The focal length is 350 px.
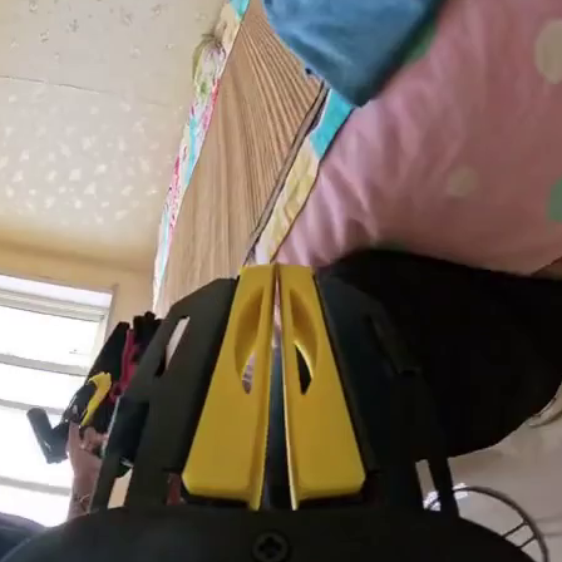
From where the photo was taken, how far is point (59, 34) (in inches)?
49.74

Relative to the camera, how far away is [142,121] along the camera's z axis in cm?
171.2

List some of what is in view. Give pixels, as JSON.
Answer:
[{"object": "pink dotted bedcover", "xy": [483, 139]}]

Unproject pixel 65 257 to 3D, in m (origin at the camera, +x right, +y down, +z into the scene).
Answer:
(-1.560, -0.167, 2.269)

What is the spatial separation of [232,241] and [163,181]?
175.4 centimetres

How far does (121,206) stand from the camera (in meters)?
2.109

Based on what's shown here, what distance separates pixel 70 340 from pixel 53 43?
6.147 feet

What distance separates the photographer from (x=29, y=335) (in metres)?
2.077

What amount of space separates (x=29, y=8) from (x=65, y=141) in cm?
77.5

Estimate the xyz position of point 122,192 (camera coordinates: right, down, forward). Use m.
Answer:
(-0.995, -0.555, 2.036)

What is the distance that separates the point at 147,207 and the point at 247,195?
75.43 inches

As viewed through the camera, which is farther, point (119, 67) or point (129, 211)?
point (129, 211)

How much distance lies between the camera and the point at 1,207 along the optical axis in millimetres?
1911

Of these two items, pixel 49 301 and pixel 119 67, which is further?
pixel 49 301

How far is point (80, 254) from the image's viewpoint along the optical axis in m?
2.338

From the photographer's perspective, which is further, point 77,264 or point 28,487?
point 77,264

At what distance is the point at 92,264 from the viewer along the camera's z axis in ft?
7.669

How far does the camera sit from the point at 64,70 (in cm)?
140.8
